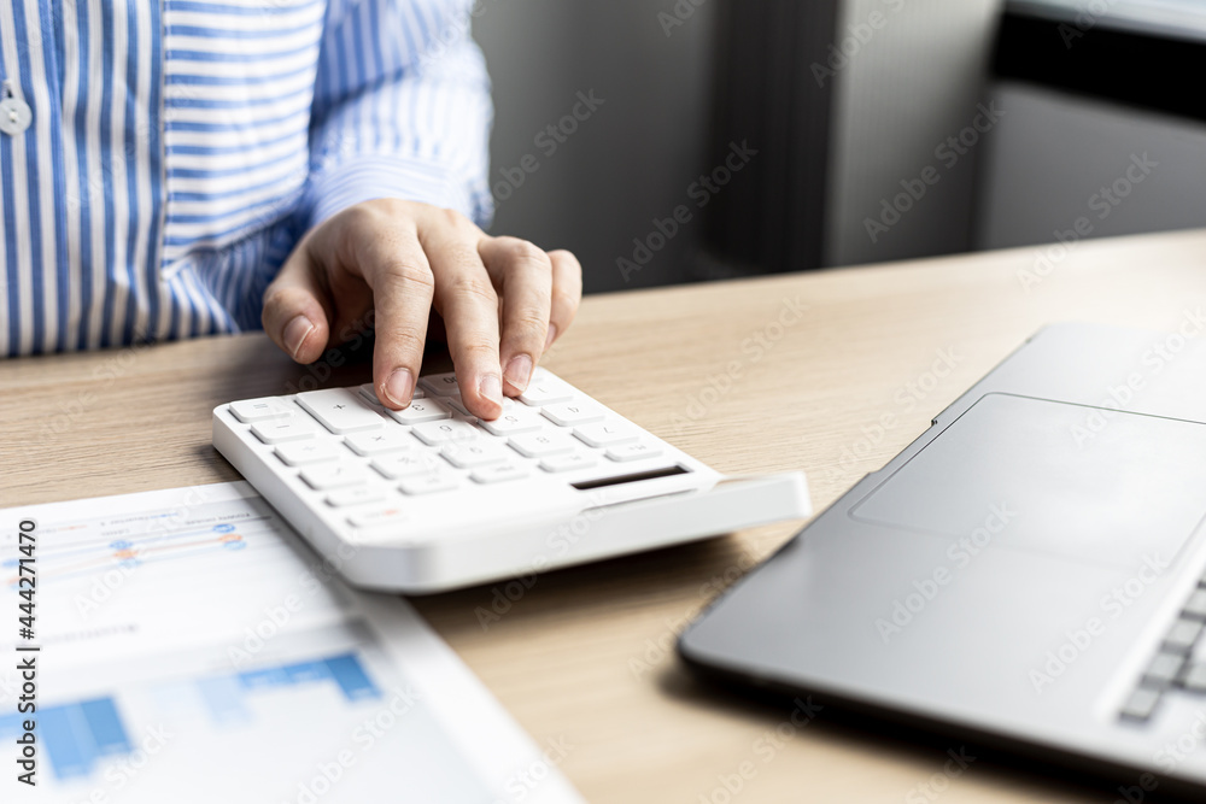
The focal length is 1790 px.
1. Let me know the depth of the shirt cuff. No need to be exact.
The depth is 727 millimetres.
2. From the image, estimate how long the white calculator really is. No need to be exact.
I'd say 159 millimetres.
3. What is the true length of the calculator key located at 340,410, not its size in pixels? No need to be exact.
Probably 27 millimetres.
